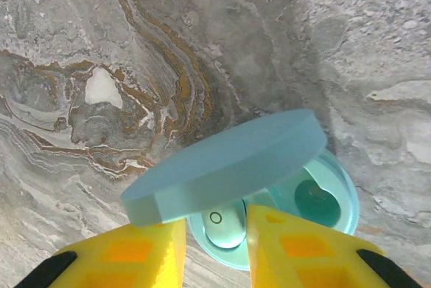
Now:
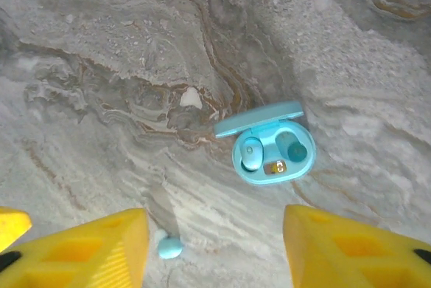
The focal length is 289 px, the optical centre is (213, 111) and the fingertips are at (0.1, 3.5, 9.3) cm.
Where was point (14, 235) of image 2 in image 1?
out of view
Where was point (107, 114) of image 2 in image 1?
out of view
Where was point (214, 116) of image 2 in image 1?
[147, 122]
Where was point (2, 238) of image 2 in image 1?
out of view
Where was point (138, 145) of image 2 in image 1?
[35, 170]
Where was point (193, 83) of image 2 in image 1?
[101, 59]
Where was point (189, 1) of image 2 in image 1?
out of view
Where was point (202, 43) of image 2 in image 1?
out of view
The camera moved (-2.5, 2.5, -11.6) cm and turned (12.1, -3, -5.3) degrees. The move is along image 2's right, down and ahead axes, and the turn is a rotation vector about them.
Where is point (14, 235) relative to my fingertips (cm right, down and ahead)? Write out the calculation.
Match in image 1: out of view, so can't triangulate
Depth by eye ≈ 25.5 cm
Right of the camera ≈ -17.8 cm
Down from the camera ≈ 11.0 cm
Offset = (right, down, depth) - fingertips = (-17.8, 11.0, 25.5) - (0.1, 3.5, 9.3) = (-17.9, 7.5, 16.2) cm
Between the fingers? no
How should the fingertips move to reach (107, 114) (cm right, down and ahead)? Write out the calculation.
Match in image 1: out of view, so can't triangulate
Depth by eye ≈ 28.7 cm
Right of the camera = (x - centre x) * depth / focal length = (107 - 213) * 28.7 / 289 = -10.5 cm
Down from the camera = (y - centre y) * depth / focal length = (114 - 111) * 28.7 / 289 = 0.3 cm
Offset = (right, down, depth) - fingertips = (-10.5, 0.3, 28.7) - (0.1, 3.5, 9.3) = (-10.6, -3.2, 19.4) cm
Between the fingers? no
